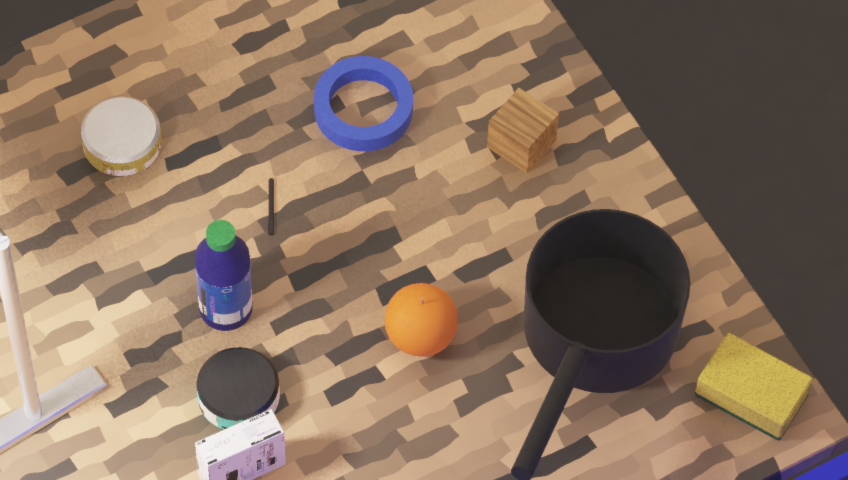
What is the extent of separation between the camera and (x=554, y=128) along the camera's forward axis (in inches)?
131.13

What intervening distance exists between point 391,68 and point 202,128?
0.713ft

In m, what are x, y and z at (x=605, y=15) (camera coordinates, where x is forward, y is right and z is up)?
(4.324, 0.255, 0.316)

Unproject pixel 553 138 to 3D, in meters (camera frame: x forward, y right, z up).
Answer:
(3.349, 0.141, 0.111)

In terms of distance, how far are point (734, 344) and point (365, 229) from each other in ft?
1.37

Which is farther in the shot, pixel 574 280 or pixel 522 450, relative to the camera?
pixel 574 280

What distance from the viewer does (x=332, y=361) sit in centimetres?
321.8

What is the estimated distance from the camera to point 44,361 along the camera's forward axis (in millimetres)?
3211

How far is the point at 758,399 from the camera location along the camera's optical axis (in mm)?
3164

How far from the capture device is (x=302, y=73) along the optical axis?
11.145 ft

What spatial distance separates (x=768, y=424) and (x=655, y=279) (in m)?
0.21

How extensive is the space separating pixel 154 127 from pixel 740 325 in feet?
2.18

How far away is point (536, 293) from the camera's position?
3.26 metres

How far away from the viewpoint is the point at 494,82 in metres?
3.40

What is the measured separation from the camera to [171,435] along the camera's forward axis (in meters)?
3.17

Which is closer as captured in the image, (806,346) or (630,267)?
(630,267)

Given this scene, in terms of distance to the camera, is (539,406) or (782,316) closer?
(539,406)
